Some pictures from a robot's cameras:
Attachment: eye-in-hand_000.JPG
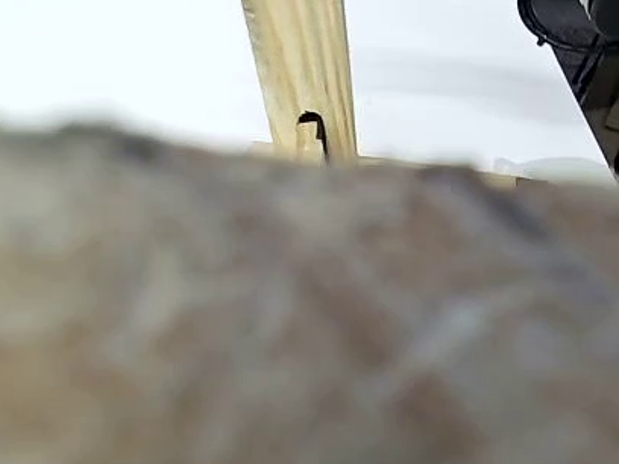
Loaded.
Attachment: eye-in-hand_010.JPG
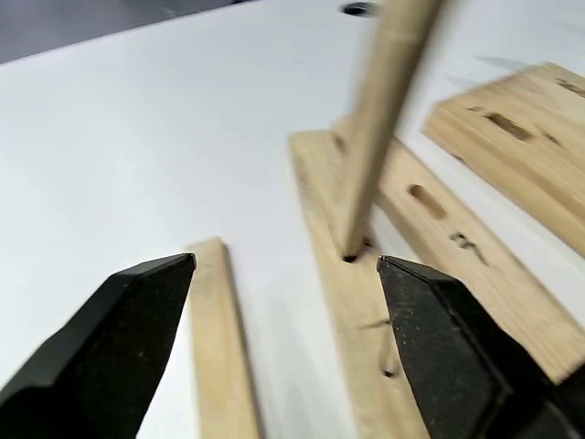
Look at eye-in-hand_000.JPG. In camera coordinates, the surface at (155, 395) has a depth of 11.3 cm.
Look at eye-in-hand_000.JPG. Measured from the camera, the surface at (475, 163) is 38.9 cm away.
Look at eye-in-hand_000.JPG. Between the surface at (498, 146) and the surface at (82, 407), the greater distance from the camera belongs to the surface at (498, 146).
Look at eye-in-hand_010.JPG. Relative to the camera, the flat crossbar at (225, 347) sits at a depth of 14.3 cm.
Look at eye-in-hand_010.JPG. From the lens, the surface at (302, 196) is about 20.6 cm away.
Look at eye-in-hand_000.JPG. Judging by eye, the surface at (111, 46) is 45.9 cm from the camera.
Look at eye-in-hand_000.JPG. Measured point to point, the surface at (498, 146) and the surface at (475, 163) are 3.6 cm apart.
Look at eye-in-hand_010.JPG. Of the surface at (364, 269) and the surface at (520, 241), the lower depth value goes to the surface at (364, 269).
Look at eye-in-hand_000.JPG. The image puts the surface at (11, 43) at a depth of 45.0 cm.
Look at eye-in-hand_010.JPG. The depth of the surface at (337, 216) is 15.3 cm.
